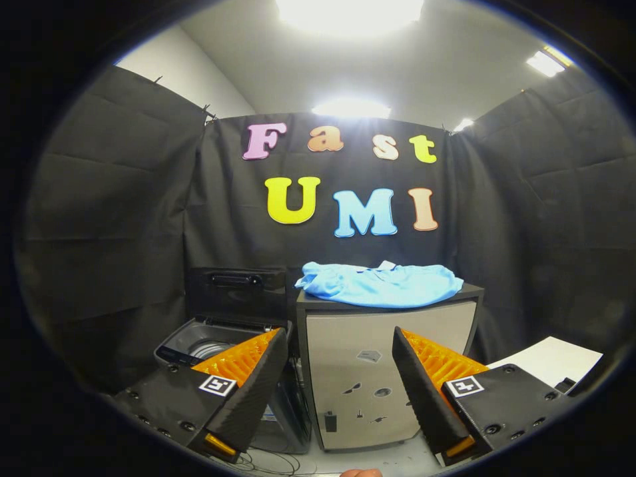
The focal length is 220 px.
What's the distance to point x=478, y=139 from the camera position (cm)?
around 101.4 cm
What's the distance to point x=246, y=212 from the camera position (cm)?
around 122.4 cm
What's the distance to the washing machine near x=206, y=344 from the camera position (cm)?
around 62.3 cm
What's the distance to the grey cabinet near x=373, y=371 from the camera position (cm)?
around 35.1 cm
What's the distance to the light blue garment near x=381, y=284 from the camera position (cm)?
around 42.2 cm
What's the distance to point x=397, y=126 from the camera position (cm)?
around 128.2 cm
